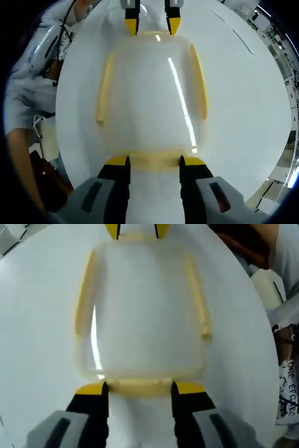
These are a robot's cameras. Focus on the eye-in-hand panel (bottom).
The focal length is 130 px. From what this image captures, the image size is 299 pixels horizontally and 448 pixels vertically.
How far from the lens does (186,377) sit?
0.431ft

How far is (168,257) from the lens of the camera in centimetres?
16.5

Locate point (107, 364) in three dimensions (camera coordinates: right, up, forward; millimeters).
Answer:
(-44, -31, 129)

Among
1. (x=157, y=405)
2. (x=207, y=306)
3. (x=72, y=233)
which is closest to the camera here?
(x=157, y=405)

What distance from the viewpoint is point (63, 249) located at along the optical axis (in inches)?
6.45

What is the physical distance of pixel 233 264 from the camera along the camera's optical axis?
177 millimetres

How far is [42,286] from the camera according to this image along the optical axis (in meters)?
0.144

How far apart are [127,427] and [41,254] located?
0.350 meters

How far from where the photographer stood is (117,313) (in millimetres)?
142

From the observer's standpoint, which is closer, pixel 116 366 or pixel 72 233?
pixel 116 366

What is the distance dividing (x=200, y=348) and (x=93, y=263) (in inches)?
7.34

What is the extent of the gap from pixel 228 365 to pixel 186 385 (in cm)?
8.1

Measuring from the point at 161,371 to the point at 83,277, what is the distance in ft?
0.520

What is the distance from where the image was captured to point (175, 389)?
0.094 metres

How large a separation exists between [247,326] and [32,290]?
0.356 m

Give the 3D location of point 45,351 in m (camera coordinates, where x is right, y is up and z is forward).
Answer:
(-0.132, -0.023, 0.125)

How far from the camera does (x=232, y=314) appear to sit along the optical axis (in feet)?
0.499

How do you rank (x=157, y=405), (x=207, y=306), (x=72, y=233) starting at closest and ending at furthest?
(x=157, y=405)
(x=207, y=306)
(x=72, y=233)

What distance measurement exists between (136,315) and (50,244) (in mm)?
280

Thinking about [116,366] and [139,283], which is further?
[139,283]

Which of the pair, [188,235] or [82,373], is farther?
[188,235]

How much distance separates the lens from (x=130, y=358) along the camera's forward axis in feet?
0.434

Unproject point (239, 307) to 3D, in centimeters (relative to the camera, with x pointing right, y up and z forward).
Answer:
(13.8, 3.9, 15.6)
